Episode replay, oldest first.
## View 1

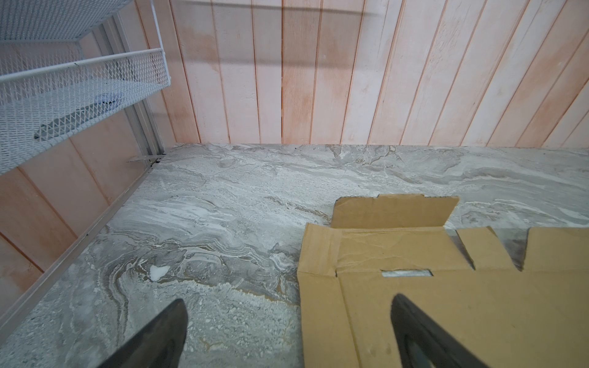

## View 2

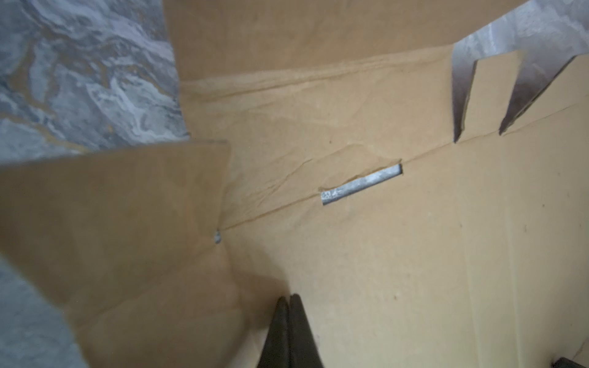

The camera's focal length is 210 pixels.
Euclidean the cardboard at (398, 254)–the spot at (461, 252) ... 6.0 cm
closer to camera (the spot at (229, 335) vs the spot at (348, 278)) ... the spot at (229, 335)
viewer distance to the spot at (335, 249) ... 10.8 cm
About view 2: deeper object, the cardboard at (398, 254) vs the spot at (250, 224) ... the cardboard at (398, 254)
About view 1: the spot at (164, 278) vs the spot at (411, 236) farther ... the spot at (411, 236)
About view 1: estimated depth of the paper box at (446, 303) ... 20.9 cm
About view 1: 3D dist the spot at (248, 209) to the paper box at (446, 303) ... 25.4 cm
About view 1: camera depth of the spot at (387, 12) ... 36.1 cm
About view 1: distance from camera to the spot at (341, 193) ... 34.3 cm
